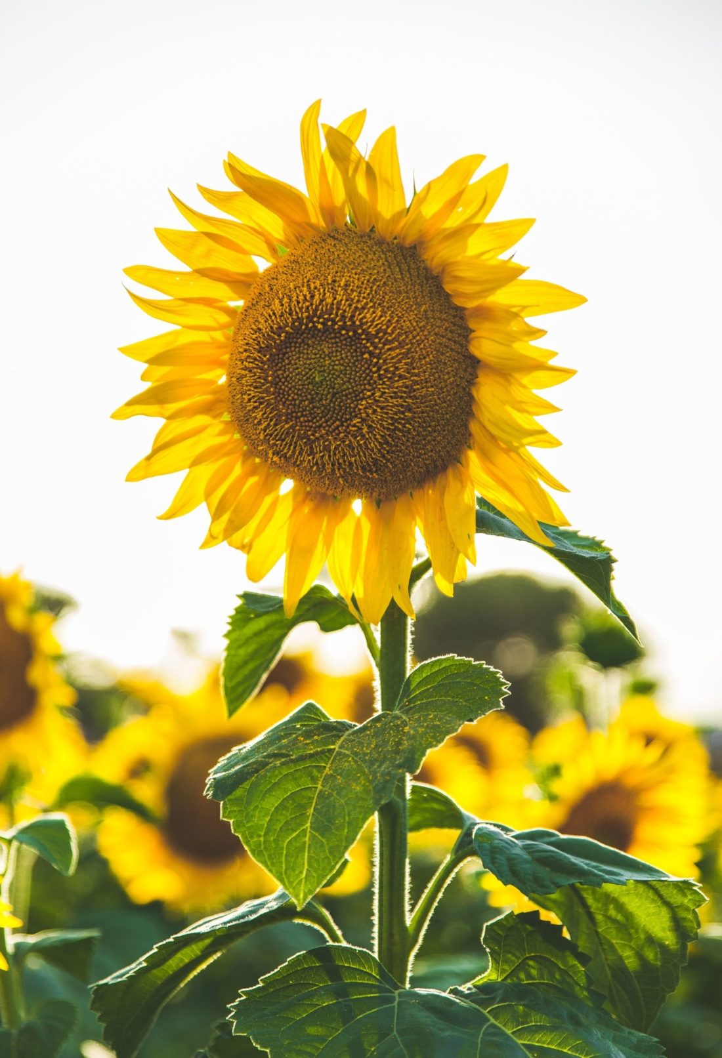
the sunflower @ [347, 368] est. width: 0.230 m.
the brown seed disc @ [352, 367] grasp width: 0.119 m.
